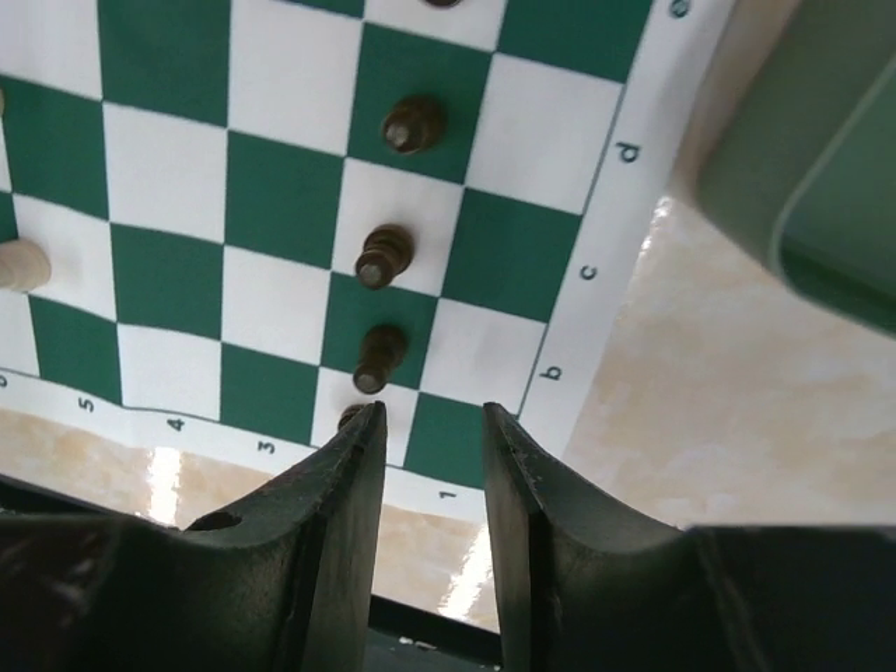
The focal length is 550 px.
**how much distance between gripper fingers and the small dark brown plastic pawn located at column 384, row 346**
Approximately 0.040 meters.

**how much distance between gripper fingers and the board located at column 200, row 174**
Approximately 0.106 meters.

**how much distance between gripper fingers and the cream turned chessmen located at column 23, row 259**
Approximately 0.152 meters.

